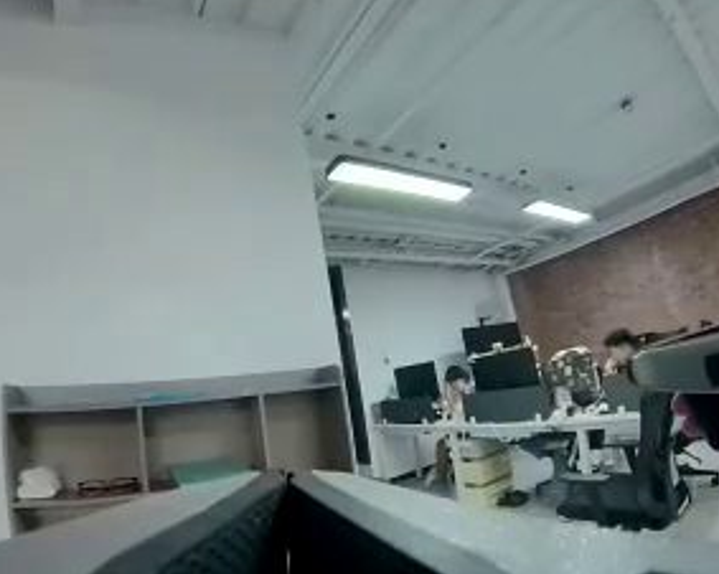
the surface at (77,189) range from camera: 0.91m
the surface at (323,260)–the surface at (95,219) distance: 0.76m
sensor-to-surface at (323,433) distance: 1.14m
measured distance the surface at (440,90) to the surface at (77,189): 2.15m
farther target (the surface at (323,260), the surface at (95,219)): the surface at (323,260)
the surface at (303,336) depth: 1.20m
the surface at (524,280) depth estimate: 6.07m
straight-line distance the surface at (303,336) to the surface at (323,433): 0.31m
